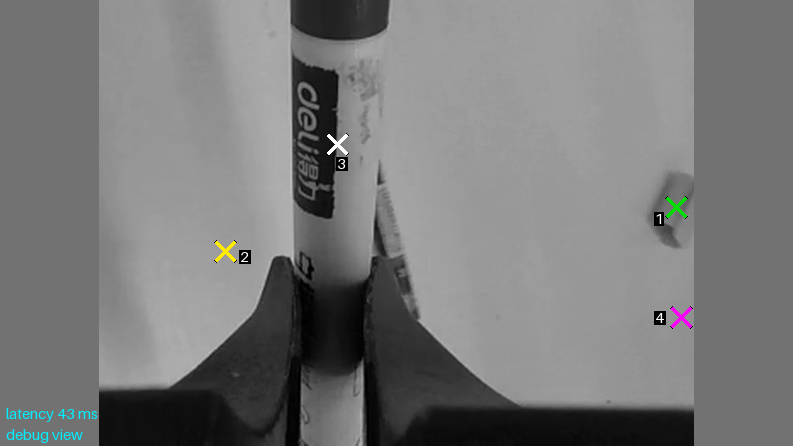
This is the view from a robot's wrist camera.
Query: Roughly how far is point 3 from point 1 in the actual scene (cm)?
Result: 32.0
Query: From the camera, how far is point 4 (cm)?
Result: 40.6
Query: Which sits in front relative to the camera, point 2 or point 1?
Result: point 2
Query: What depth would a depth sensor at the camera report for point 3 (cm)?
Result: 10.9
